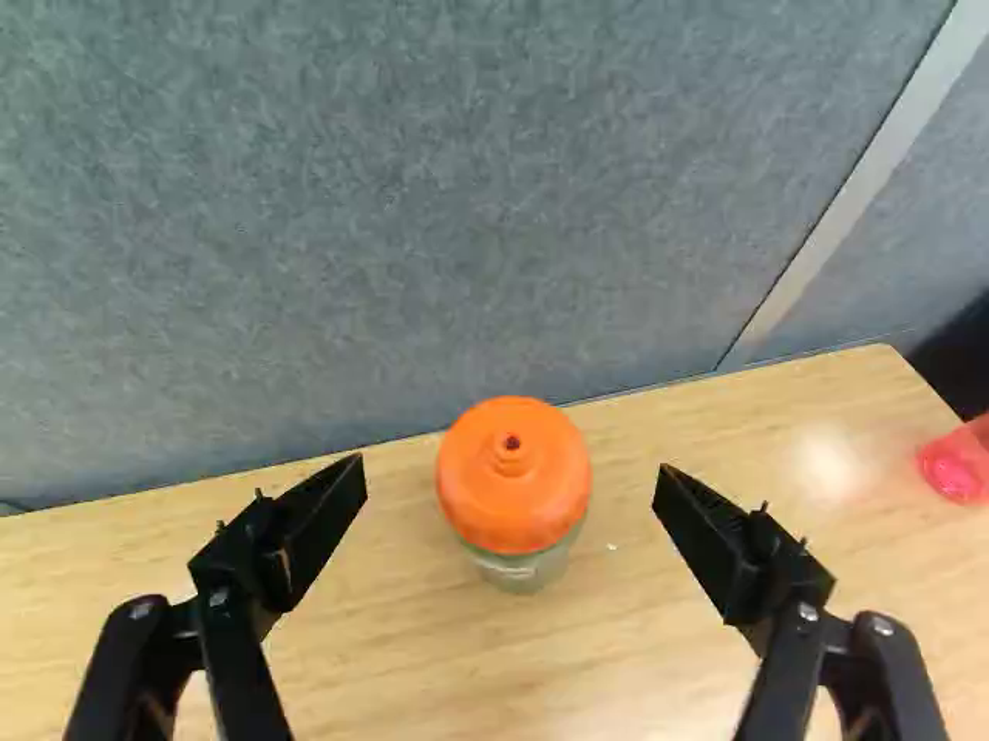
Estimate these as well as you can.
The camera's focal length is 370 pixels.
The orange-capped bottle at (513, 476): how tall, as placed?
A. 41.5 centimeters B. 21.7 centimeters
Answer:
B
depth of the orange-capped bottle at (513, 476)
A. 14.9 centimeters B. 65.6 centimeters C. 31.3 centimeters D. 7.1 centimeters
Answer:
A
